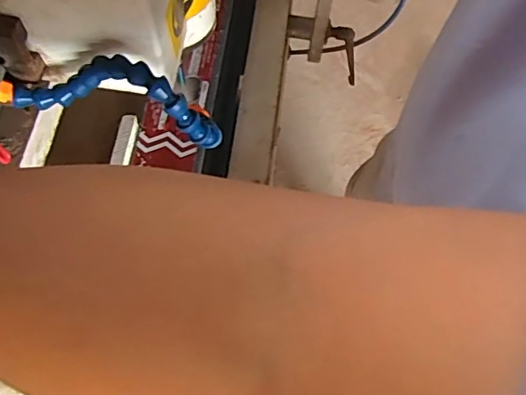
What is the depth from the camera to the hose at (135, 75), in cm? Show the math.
Edge pixels: (13, 87), (222, 132)
Real size across the line of sight ~ 13.8 cm
Size in the image = sqrt((222 - 13)**2 + (132 - 87)**2) = 214 px
Focal length ~ 520 px
Depth = focal length * real size / size in the image = 520 * 13.8 / 214 = 33.5 cm
